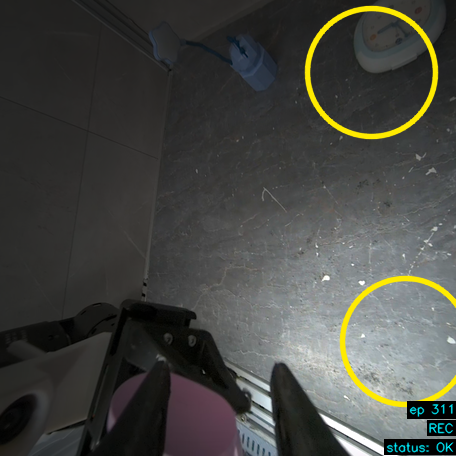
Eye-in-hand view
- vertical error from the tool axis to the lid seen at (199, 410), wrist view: down: 2.9cm
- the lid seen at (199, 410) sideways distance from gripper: left: 0.8cm
